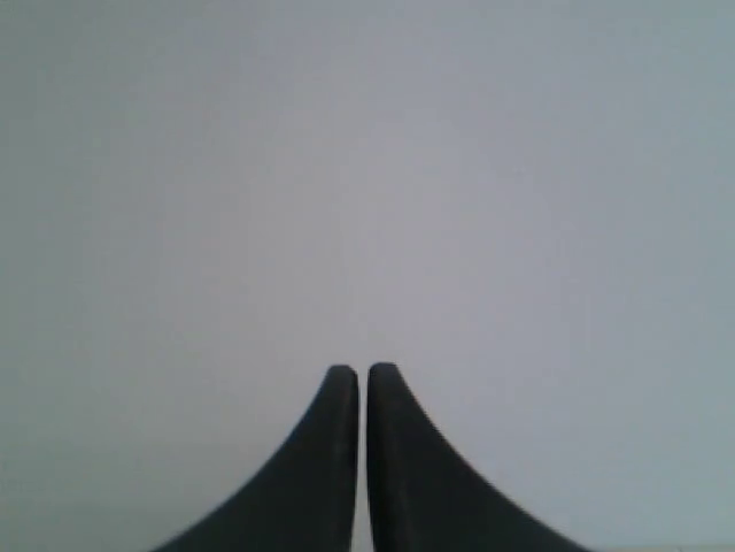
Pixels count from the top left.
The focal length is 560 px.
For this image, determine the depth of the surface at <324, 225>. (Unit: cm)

66.4 centimetres.

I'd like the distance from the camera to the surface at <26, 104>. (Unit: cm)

64.3 centimetres.

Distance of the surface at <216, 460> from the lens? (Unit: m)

0.687 metres.

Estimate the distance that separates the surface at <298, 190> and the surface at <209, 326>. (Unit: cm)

19.2 centimetres.

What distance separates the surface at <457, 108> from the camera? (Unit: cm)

65.3 centimetres.

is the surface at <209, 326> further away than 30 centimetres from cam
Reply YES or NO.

YES.

